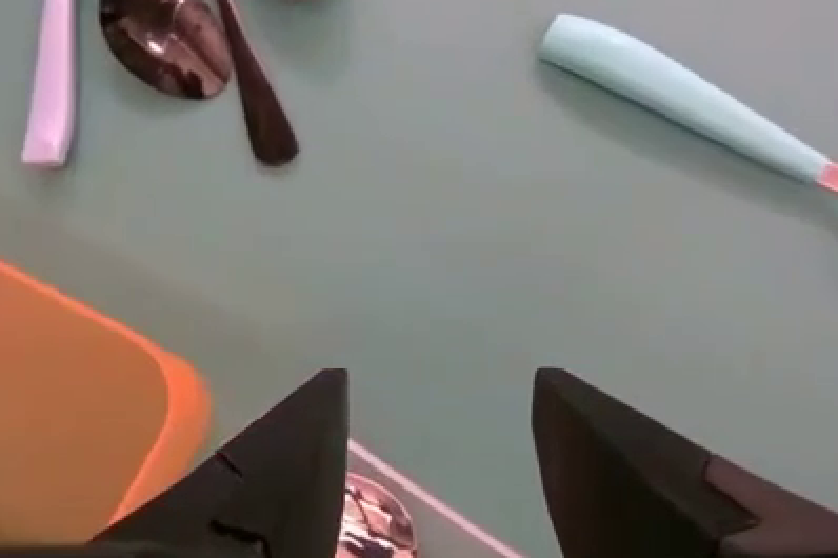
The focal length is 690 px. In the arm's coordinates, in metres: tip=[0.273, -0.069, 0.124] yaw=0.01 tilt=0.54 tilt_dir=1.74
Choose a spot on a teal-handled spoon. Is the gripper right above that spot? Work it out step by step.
Teal-handled spoon: at (775, 146)
Going straight down, the gripper lands at: (461, 411)
Offset right in the picture ≈ 0.115 m
Offset up in the picture ≈ 0.095 m
Picture right, in the arm's axes = (cos(yaw), sin(yaw)) = (cos(0.01), sin(0.01)) = (1.000, 0.010)
Picture up, in the arm's axes = (-sin(yaw), cos(yaw)) = (-0.010, 1.000)
Move = offset right * picture right + offset up * picture up = 0.115 * (1.000, 0.010) + 0.095 * (-0.010, 1.000) = (0.114, 0.096) m
Goal = tip + move = (0.273, -0.069) + (0.114, 0.096) = (0.387, 0.027) m
Length of the move = sqrt(0.114^2 + 0.096^2) = 0.149 m
Lined up (within 0.02 m)? 0.149 >= 0.02, so no
